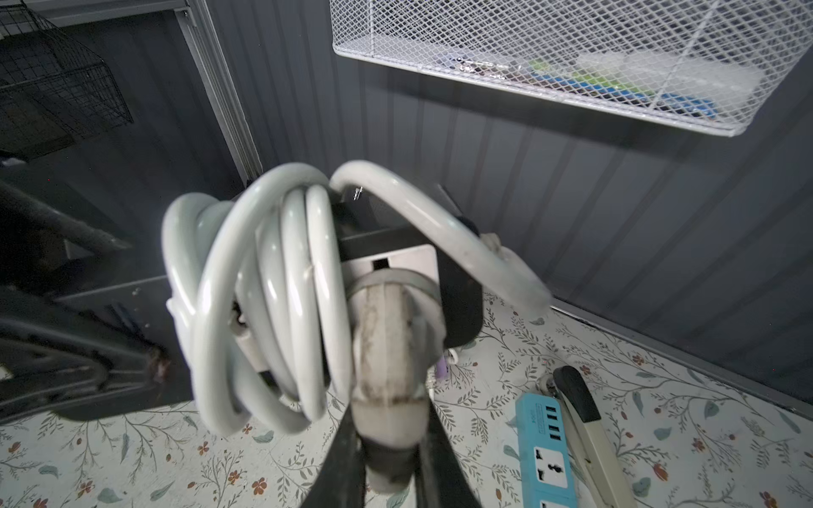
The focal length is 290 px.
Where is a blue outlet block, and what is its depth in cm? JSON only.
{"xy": [548, 487], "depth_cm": 33.0}
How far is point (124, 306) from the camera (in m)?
0.09
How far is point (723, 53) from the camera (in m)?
0.20
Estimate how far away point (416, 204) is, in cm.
7.3
